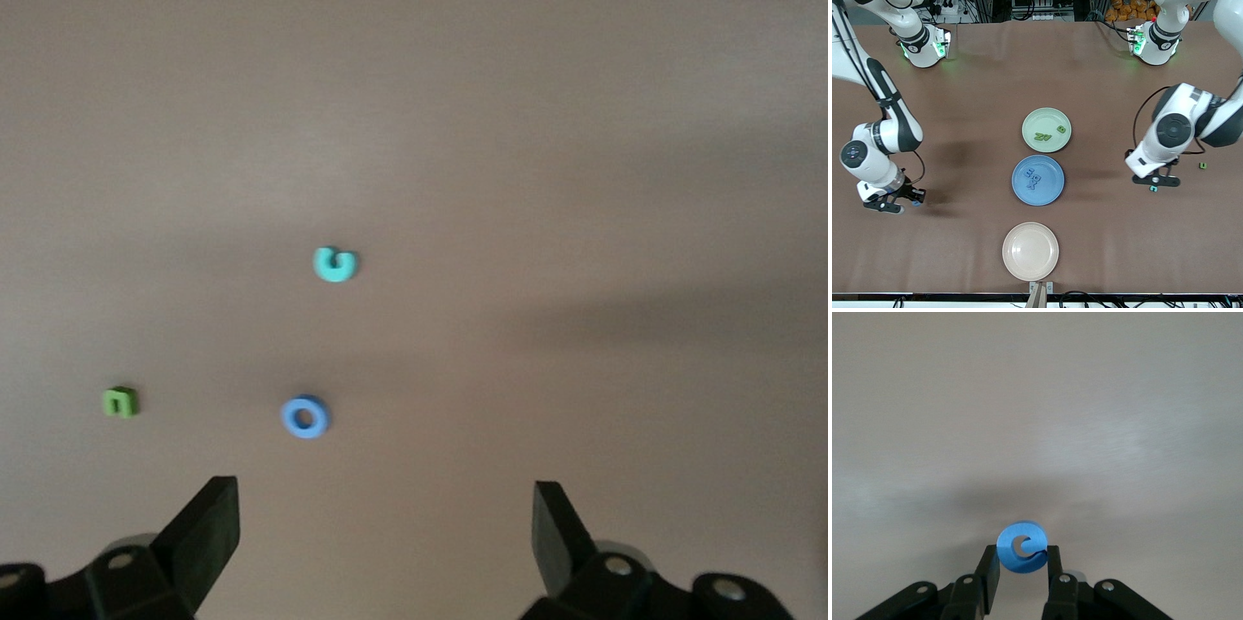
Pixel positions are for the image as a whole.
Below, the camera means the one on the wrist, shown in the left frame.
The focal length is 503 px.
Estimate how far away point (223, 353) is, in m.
0.373
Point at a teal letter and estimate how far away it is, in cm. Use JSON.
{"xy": [334, 265], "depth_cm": 33.3}
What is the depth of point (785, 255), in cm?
28.0
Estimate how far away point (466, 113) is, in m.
0.291
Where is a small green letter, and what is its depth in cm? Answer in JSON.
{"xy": [120, 402], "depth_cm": 39.7}
